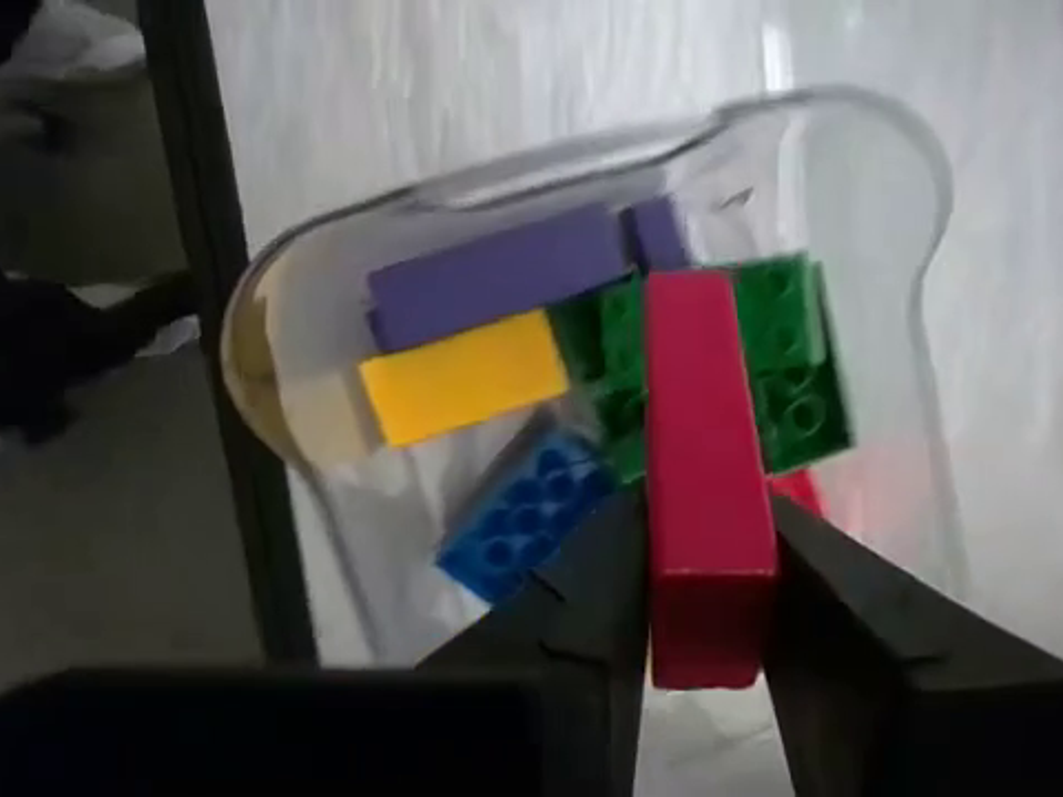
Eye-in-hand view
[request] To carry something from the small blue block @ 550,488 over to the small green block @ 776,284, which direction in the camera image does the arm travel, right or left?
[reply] right
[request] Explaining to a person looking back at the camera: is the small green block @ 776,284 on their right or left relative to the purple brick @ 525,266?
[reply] left
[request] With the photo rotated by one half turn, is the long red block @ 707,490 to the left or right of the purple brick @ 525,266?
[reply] left
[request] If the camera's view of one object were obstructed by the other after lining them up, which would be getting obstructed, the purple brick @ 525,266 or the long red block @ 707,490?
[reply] the purple brick
